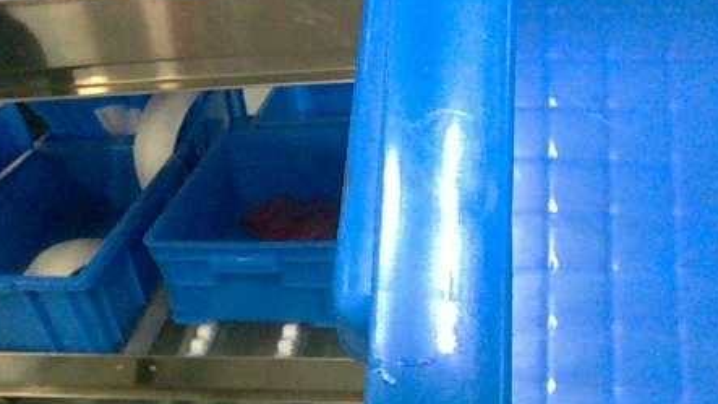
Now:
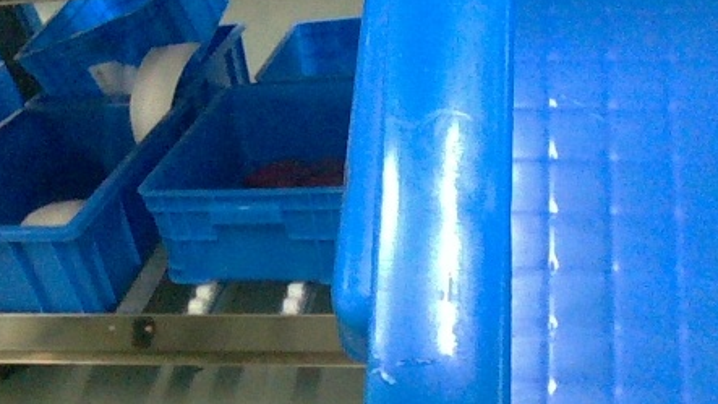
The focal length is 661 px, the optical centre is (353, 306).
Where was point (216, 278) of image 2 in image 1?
[215, 318]
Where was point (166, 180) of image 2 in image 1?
[169, 230]
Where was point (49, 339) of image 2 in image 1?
[61, 376]
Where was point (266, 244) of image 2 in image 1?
[263, 289]
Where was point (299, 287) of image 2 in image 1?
[293, 329]
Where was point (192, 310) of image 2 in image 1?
[193, 350]
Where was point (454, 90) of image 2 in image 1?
moved
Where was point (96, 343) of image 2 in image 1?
[104, 381]
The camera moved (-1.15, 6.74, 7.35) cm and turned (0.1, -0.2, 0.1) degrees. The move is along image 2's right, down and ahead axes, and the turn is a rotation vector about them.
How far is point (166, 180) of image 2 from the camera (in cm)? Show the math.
Match in image 1: (169, 230)
Lens distortion: small
Without the rotation = (169, 230) rotated by (-0.1, 0.2, -0.1) degrees = (171, 232)
Parallax in y = 232 - 180 = 52 px
Pixels from centre = 232 - 306 = -74 px
Depth = (focal length × move down - pixels from centre × move ahead) / parallax = (661 × 6.74 - (-74) × 7.35) / 52 = (4455.14 - (-543.9)) / 52 = 4999.04 / 52 = 96.1 cm
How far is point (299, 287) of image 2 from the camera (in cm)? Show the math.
Match in image 1: (293, 329)
Lens distortion: small
Without the rotation = (293, 329) rotated by (-0.1, 0.2, -0.1) degrees = (295, 330)
Parallax in y = 330 - 287 = 43 px
Pixels from centre = 330 - 306 = 24 px
Depth = (focal length × move down - pixels from centre × move ahead) / parallax = (661 × 6.74 - 24 × 7.35) / 43 = (4455.14 - 176.4) / 43 = 4278.74 / 43 = 99.5 cm
